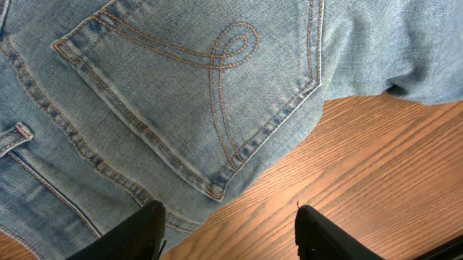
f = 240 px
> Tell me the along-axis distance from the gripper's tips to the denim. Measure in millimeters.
110 mm.
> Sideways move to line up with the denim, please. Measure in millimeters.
Left by 53 mm.
